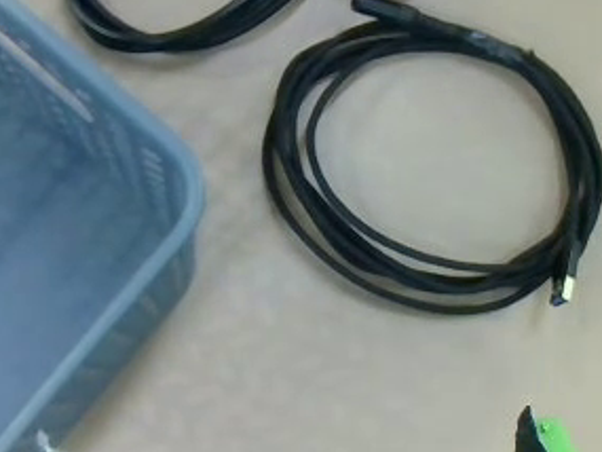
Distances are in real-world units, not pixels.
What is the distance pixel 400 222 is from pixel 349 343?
6.5 cm

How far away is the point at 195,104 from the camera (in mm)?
387

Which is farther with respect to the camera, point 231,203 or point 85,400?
point 231,203

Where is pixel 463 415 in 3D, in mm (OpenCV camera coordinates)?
(79, 92, 360)

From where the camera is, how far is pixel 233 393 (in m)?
0.36

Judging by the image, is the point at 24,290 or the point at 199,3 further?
the point at 199,3

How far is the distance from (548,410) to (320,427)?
0.378 ft

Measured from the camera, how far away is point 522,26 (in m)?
0.41

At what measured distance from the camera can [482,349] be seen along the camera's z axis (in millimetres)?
368

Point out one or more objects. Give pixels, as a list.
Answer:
- cables (292,155)

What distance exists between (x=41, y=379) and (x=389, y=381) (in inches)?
6.64

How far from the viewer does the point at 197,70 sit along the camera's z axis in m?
0.39

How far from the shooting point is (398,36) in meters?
0.39

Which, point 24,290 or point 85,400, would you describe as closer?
point 85,400

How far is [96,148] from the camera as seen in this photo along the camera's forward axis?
347 millimetres

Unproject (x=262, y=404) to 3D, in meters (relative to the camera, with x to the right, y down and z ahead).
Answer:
(-0.018, 0.084, 0.357)

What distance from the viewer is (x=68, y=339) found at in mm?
355

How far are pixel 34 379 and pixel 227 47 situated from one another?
19.5 cm
